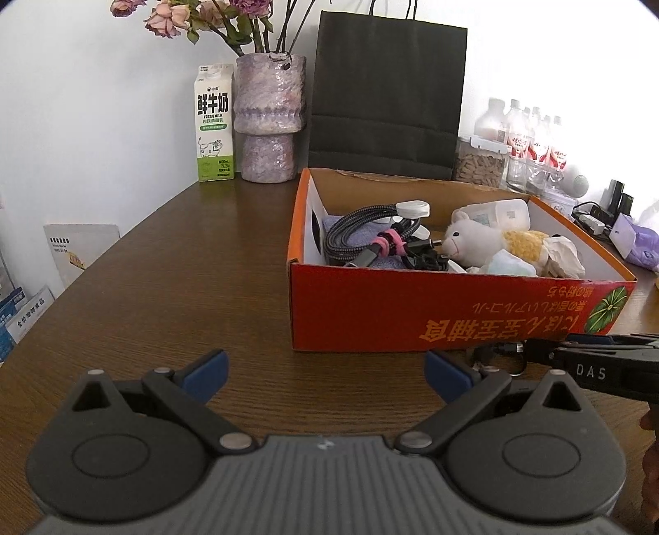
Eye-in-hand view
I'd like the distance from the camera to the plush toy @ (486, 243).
27.8 centimeters.
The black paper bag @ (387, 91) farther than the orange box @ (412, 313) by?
25.3 centimeters.
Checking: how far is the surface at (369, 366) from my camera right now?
20.1 centimeters.
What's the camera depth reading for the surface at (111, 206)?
70.6 centimeters.
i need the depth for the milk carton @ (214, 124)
49.7 centimeters.
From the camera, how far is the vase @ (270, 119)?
46.6 centimeters.
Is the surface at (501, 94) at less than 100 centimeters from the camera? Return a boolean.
True
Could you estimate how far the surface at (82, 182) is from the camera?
66.7 centimeters.
